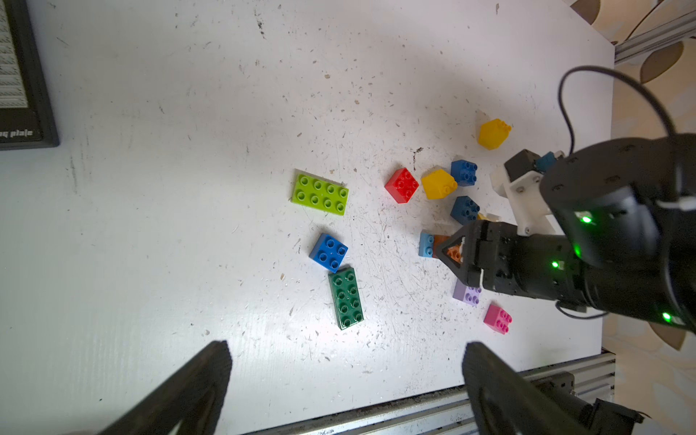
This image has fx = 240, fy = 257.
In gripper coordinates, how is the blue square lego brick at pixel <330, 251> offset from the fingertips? 1.9 centimetres to the left, 6.7 centimetres down, 16.6 centimetres forward
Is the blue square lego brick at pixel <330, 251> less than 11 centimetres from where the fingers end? no
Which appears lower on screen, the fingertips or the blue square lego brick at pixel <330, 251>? the fingertips
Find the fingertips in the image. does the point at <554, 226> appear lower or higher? higher
